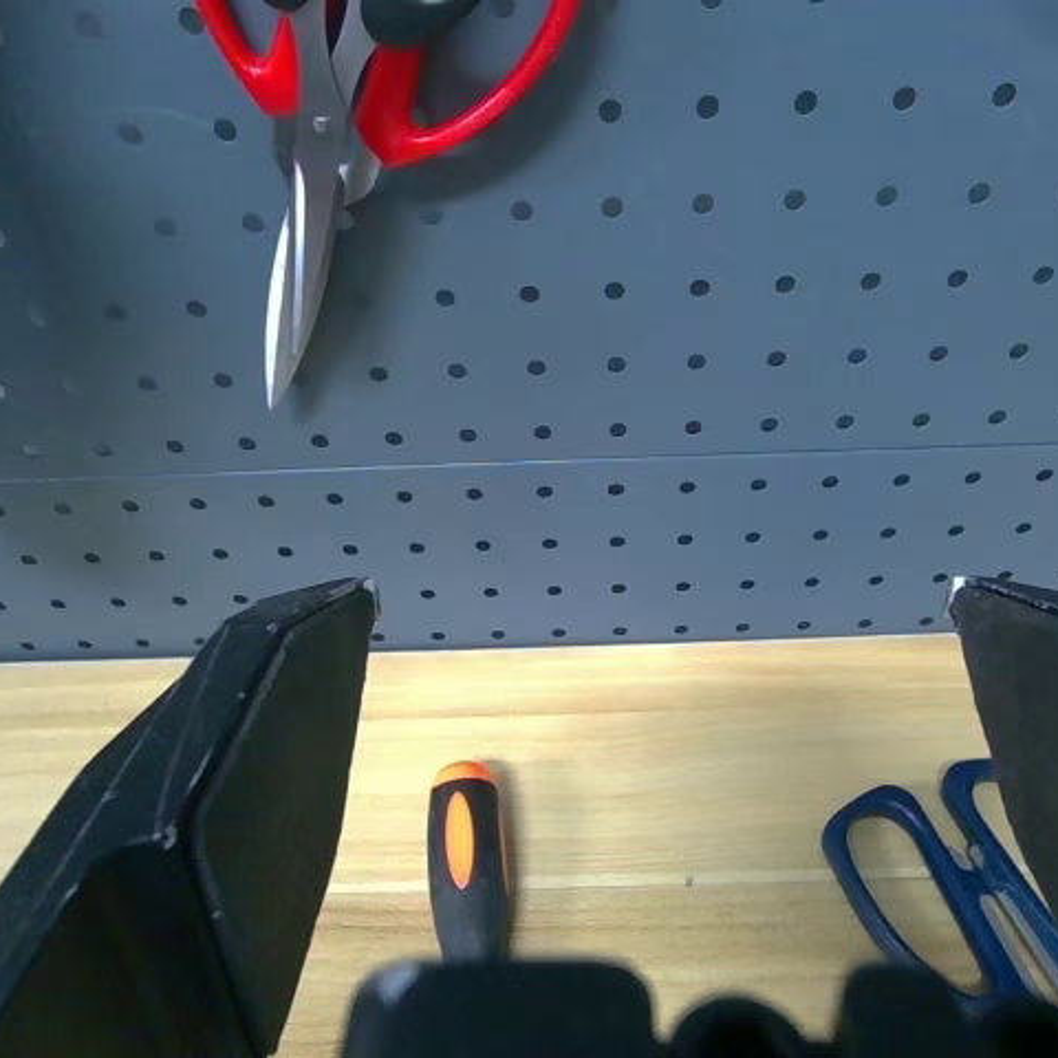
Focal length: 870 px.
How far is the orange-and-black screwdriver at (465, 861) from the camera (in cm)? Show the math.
Actual span ≈ 2.3 cm
Edge pixels: (428, 861), (505, 861)
Apparent span = 505 − 428 = 77 px
Distance = focal length × actual span / apparent span = 870 × 2.3 / 77 = 26.0 cm
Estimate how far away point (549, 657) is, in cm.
34.1
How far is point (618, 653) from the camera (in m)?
0.342
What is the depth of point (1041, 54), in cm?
19.9
